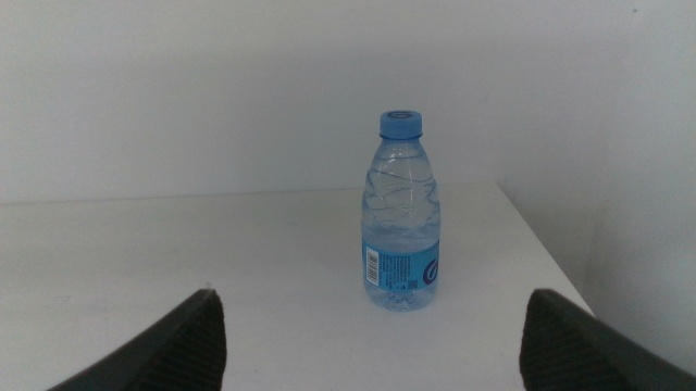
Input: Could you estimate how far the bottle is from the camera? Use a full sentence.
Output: The range from the camera to the bottle is 39.2 centimeters.
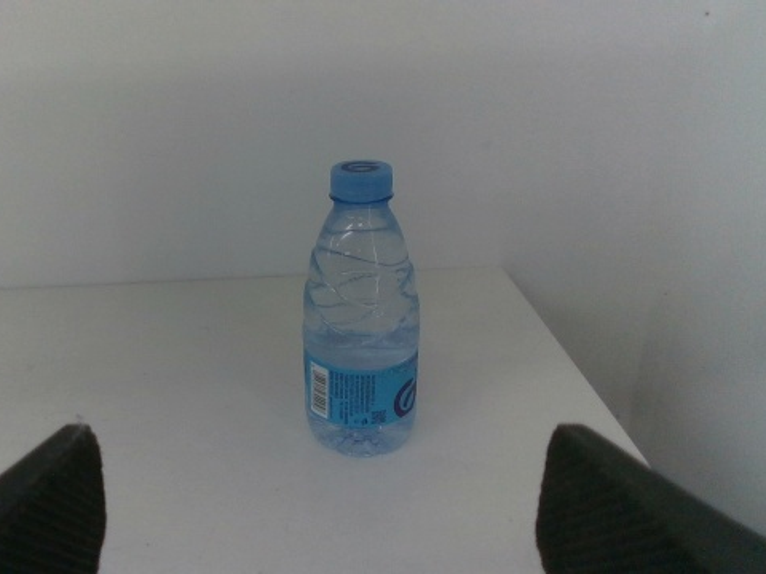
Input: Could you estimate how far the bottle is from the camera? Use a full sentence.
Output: The range from the camera to the bottle is 39.0 centimeters.
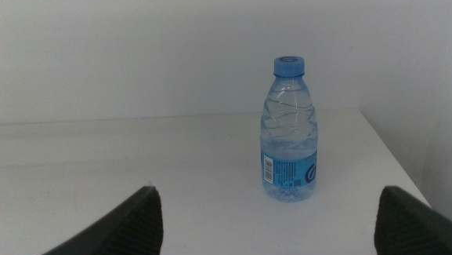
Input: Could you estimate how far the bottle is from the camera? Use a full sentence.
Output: The range from the camera to the bottle is 39.0 centimeters.
